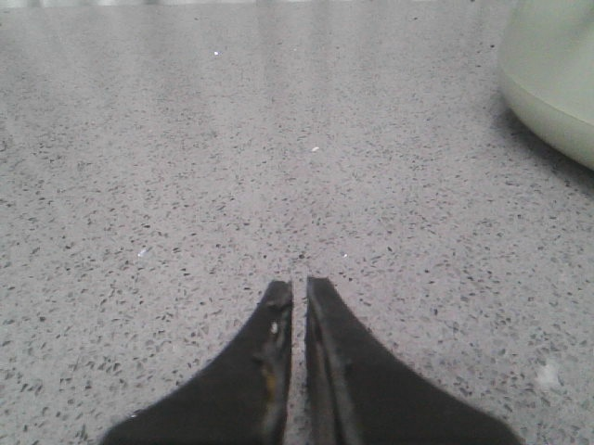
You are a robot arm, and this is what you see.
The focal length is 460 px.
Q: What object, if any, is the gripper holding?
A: Nothing
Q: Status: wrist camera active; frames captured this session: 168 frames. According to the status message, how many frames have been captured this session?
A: The status message reports that 168 frames have been captured this session.
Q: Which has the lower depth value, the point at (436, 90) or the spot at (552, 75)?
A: the spot at (552, 75)
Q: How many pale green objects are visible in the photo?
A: One
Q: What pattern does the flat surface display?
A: Dark speckles
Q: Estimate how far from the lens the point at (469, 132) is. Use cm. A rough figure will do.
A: 29 cm
